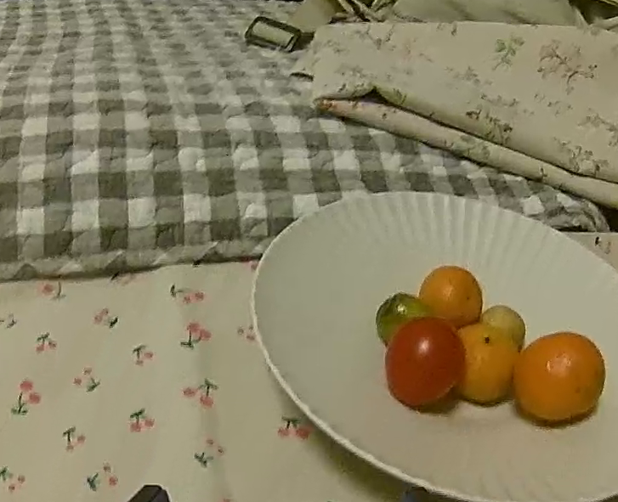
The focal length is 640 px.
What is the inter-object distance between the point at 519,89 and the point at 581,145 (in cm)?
9.2

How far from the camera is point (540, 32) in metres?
0.540

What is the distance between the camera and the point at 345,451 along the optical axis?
0.260 metres

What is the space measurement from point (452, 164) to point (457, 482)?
0.826 feet

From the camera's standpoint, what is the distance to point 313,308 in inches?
11.59

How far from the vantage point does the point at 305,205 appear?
1.199ft

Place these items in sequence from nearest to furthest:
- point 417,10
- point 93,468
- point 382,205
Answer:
point 93,468 < point 382,205 < point 417,10

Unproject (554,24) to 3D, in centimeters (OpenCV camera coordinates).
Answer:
(24.7, -23.7, 58.2)

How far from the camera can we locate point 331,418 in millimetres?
228

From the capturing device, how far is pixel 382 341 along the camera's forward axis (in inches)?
11.90

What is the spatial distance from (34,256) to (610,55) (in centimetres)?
50.6

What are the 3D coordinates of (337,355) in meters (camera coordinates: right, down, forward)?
(0.013, 0.046, 0.279)

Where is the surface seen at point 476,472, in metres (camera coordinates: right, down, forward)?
(0.064, 0.082, 0.224)

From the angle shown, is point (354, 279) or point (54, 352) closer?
point (54, 352)

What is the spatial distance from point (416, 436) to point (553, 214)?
0.697ft

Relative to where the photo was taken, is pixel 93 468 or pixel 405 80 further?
pixel 405 80

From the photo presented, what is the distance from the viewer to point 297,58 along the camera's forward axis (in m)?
0.519

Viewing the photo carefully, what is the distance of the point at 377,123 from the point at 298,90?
0.069 metres

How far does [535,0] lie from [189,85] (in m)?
0.395

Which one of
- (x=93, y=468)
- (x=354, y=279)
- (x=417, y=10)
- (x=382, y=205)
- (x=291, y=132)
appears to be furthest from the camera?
(x=417, y=10)

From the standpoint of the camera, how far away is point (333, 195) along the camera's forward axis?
37.3cm

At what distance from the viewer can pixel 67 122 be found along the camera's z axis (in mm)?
359

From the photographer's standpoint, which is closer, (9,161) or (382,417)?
(382,417)
